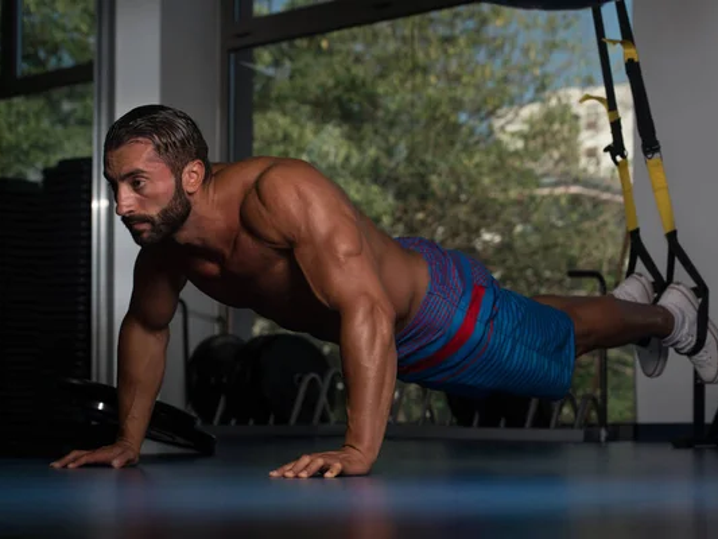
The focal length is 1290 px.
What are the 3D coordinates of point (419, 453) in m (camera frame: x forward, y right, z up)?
(3.52, 0.16, -0.50)

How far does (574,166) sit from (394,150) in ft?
3.03

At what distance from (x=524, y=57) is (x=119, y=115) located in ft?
9.43

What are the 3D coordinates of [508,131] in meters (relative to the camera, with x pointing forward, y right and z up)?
(5.70, 0.66, 0.61)

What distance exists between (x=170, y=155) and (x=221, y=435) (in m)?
2.51

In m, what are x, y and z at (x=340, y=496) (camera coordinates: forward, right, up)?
(1.93, -0.03, -0.34)

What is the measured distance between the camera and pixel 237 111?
641 centimetres

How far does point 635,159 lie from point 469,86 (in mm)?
1104

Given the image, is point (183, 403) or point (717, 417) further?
point (183, 403)

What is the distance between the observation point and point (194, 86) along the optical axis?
615cm

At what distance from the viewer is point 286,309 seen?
267 centimetres

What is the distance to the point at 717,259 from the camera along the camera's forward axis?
4732mm

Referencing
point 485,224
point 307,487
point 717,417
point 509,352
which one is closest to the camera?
point 307,487

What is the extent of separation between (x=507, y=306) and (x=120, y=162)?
102 centimetres

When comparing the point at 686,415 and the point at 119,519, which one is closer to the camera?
the point at 119,519

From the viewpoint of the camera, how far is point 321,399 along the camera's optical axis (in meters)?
4.91

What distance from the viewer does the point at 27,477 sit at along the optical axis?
2.37m

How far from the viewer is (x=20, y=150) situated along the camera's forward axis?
5678mm

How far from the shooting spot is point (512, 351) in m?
2.93

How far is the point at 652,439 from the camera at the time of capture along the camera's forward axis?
4.76 metres

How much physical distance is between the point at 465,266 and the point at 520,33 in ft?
9.78

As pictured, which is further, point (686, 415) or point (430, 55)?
point (430, 55)

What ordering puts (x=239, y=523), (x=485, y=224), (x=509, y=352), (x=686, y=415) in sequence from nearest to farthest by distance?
(x=239, y=523), (x=509, y=352), (x=686, y=415), (x=485, y=224)
